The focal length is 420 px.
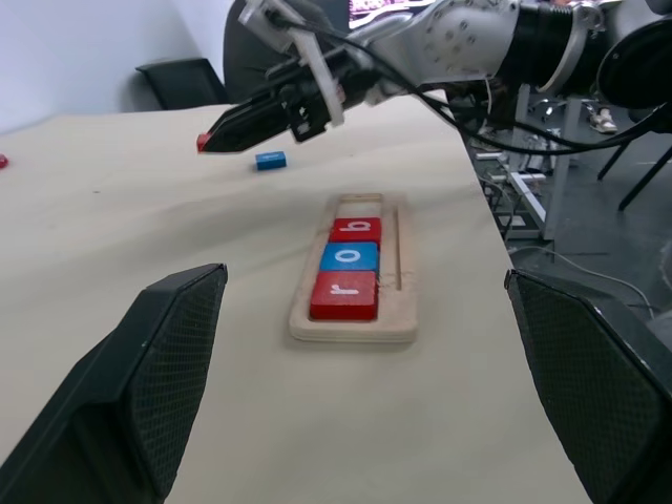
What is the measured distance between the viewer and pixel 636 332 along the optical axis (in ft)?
0.213

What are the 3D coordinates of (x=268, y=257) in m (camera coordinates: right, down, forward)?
(-0.042, 0.002, 0.265)

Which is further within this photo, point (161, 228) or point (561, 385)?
point (161, 228)

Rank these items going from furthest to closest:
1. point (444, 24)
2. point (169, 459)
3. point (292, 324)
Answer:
1. point (444, 24)
2. point (292, 324)
3. point (169, 459)

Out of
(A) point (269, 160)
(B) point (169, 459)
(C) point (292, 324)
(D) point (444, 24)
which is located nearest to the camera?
(B) point (169, 459)

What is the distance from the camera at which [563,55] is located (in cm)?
27.7

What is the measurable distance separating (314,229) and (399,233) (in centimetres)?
6.1

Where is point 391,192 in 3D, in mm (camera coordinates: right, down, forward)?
(43, -47, 315)

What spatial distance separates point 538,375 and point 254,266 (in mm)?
195

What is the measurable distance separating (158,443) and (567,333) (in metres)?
0.073

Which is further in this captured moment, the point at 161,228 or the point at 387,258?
the point at 161,228

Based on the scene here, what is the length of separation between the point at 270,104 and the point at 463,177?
0.548 feet

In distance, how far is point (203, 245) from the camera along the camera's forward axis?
0.286m

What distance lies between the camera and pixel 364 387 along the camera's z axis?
0.548ft

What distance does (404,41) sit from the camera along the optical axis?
0.281 metres

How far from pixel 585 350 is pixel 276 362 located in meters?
0.135

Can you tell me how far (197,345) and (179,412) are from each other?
0.045ft

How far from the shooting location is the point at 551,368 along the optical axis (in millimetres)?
81

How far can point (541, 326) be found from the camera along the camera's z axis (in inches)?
3.38

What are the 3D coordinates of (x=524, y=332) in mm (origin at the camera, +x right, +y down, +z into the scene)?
(43, 18, 94)

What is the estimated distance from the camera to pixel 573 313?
0.243 feet

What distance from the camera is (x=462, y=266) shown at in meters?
0.237

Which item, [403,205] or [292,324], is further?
[403,205]
